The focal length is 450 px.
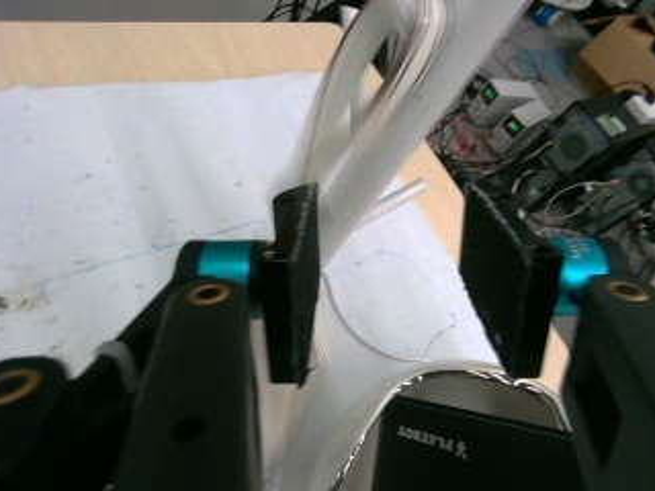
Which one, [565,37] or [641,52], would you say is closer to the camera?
[641,52]

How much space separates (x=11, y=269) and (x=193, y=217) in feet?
0.319

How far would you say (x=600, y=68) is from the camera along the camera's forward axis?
2030 mm

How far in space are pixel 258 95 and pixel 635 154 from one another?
1.381 metres

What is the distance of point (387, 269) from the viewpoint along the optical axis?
31.8 centimetres

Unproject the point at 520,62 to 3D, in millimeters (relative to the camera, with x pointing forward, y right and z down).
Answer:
(2012, 905, -856)

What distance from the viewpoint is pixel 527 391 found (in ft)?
0.580

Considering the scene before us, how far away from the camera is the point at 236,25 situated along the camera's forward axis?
423 mm

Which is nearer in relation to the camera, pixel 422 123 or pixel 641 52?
pixel 422 123

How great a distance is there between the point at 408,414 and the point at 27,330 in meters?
0.188

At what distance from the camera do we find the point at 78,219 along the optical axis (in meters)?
0.263

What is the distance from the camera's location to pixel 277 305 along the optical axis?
0.280 ft

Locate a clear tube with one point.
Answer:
(373, 154)

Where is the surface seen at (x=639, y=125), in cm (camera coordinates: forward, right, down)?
(127.2, 94.0, -36.1)

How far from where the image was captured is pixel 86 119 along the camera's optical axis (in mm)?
298

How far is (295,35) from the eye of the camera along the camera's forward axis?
17.41 inches

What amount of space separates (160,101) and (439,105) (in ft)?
0.834

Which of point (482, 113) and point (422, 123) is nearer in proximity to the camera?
point (422, 123)
